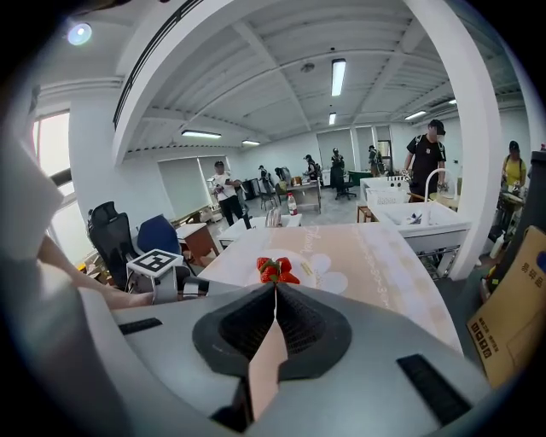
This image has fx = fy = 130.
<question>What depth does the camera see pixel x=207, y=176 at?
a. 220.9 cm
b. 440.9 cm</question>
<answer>b. 440.9 cm</answer>
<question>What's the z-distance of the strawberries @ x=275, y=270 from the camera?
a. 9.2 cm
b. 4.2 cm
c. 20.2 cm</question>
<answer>c. 20.2 cm</answer>
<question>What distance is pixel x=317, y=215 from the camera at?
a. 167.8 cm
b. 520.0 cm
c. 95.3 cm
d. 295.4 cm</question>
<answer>d. 295.4 cm</answer>
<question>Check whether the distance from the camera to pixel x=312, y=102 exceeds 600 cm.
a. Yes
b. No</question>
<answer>b. No</answer>
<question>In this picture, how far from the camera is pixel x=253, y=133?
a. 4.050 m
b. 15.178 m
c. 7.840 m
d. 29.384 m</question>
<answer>a. 4.050 m</answer>
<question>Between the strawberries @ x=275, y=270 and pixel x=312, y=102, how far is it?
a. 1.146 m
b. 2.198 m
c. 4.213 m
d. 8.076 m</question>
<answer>c. 4.213 m</answer>
